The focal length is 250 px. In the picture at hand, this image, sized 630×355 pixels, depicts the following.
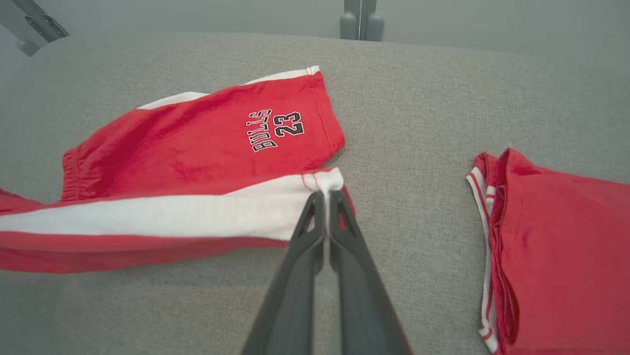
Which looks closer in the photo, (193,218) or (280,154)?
(193,218)

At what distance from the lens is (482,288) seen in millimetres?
219

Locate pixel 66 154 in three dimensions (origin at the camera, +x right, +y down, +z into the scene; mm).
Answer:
(-266, -24, 264)

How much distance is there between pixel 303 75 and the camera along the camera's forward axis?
12.44 inches

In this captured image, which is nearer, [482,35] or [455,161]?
[455,161]

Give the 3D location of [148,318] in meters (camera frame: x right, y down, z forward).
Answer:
(-0.156, 0.133, 0.233)

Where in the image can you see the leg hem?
(325,180)

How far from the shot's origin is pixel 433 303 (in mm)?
218

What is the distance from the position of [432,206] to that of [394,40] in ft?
1.797

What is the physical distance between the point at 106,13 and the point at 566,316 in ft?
3.695

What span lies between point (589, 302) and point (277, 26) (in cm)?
75.4

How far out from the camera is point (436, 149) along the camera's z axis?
0.905 ft

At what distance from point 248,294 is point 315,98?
22.1 centimetres

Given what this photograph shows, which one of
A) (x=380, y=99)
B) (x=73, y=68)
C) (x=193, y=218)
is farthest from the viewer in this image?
(x=73, y=68)

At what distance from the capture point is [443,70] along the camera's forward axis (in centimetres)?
33.6

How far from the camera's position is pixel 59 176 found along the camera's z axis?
0.298 meters

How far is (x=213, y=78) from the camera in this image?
1.134 feet

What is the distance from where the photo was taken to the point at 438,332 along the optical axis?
211 mm
